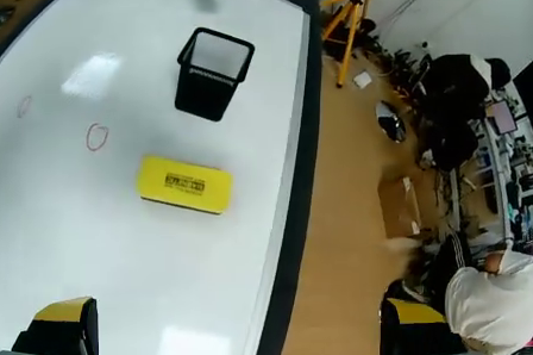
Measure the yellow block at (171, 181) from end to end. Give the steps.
Physical size ≈ 11.1 cm
Endpoints: (138, 175), (230, 194)
Size in pixels = √((230 - 138)² + (194 - 175)²) = 94 px
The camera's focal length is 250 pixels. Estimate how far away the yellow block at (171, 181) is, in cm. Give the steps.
Depth = focal length · physical size / size in pixels = 250 · 11.1 / 94 = 29.5 cm
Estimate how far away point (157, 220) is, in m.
0.290
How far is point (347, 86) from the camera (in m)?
1.641
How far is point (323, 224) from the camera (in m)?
1.274
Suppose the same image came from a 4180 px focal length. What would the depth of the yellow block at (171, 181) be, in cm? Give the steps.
Depth = focal length · physical size / size in pixels = 4180 · 11.1 / 94 = 493.6 cm
